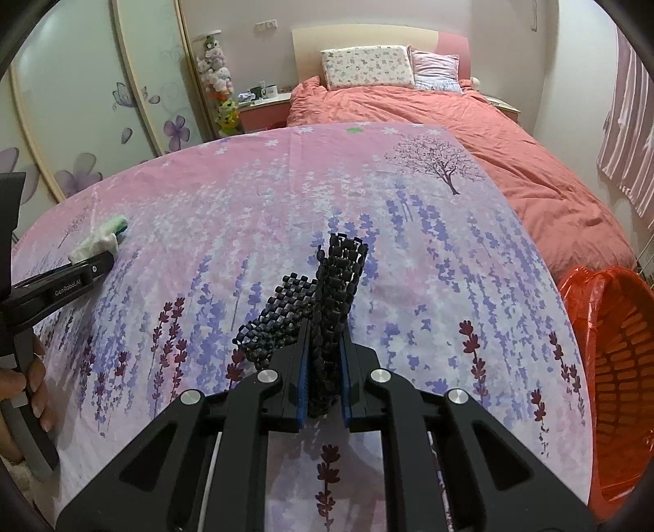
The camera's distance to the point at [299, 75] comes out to 152.1cm.
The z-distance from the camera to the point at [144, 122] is 103.9cm.
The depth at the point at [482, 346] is 11.3cm.
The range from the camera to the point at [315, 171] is 23.6cm.
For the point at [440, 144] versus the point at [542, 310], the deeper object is the point at [440, 144].
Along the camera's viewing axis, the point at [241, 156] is 28.3cm out.
